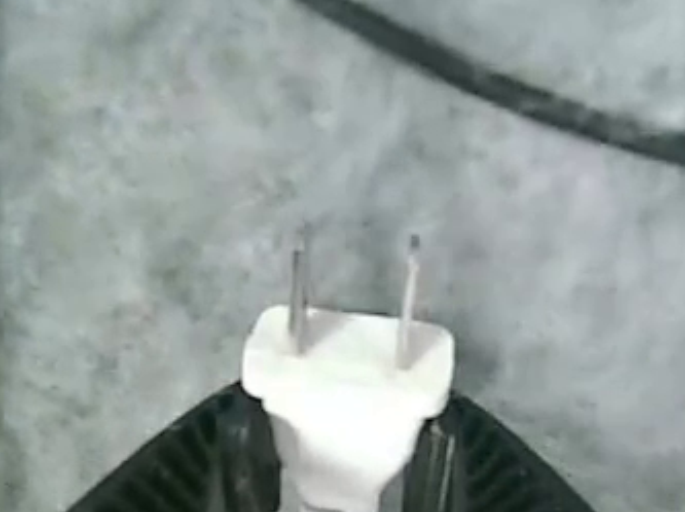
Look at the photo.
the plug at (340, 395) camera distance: 5 in.
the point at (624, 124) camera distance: 4 in.
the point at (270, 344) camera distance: 5 in.
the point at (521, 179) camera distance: 4 in.
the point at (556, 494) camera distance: 4 in.
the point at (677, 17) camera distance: 4 in.
